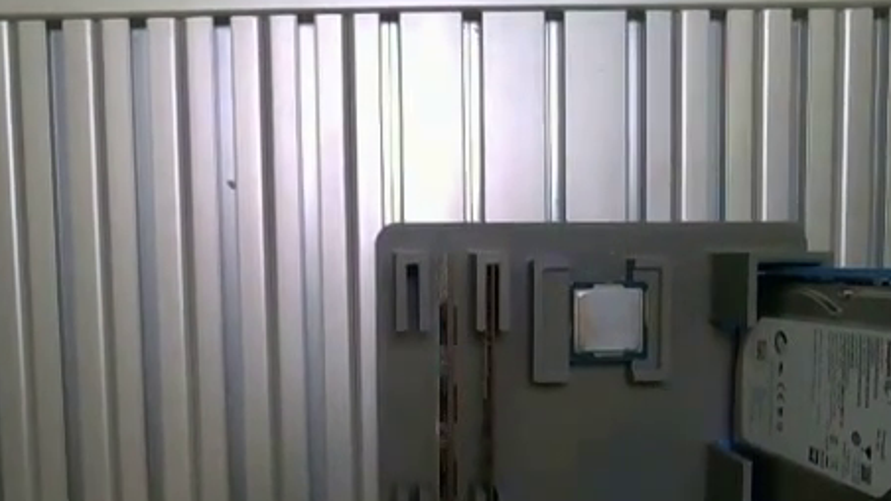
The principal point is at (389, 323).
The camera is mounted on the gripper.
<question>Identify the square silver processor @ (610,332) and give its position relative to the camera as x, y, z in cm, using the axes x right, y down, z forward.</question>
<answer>[10.2, 0.4, 36.0]</answer>
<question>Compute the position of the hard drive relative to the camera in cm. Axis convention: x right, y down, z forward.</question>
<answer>[17.0, 3.7, 27.4]</answer>
